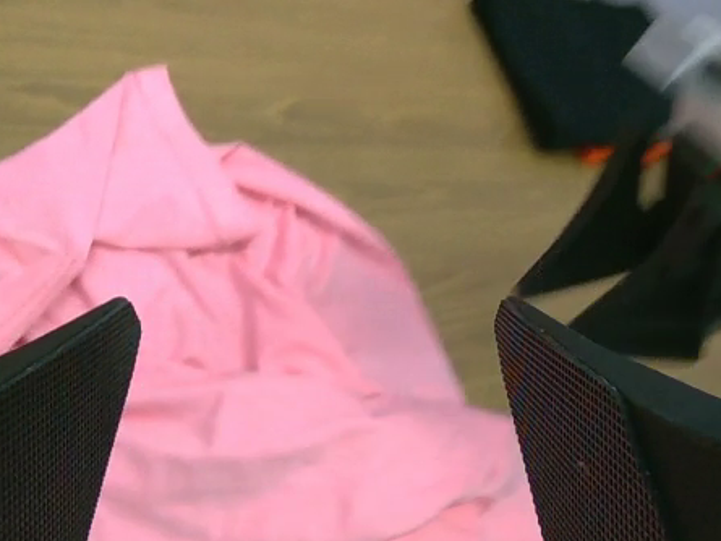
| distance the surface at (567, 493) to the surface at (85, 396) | 8.9 cm |
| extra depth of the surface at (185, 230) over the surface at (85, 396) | 28.4 cm |
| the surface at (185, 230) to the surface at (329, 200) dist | 10.9 cm |
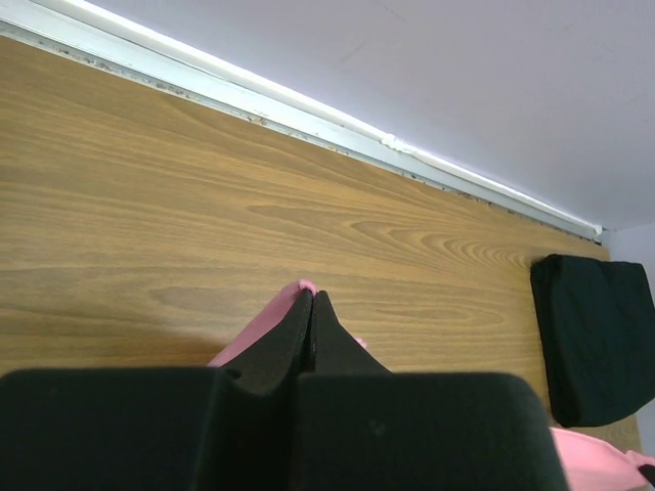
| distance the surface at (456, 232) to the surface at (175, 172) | 30.7 cm |
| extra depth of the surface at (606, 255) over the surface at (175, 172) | 43.5 cm |
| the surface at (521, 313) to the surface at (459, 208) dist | 16.0 cm |
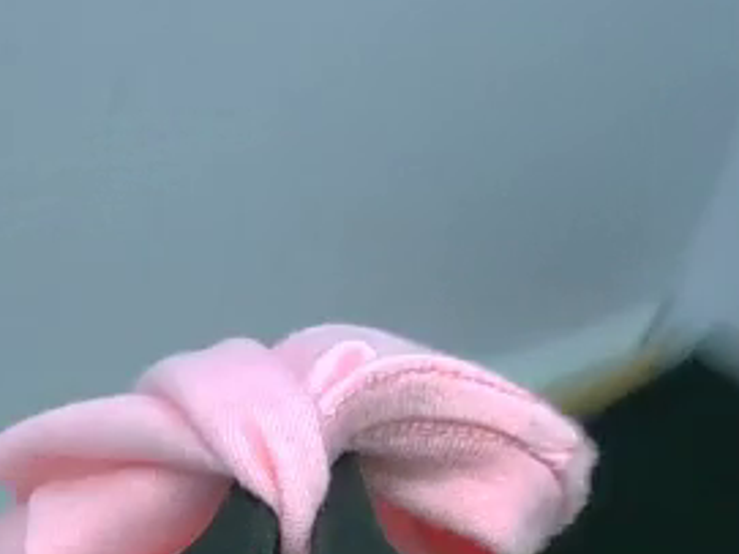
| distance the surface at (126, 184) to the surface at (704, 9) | 43.0 cm |
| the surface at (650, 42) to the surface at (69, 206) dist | 41.6 cm |
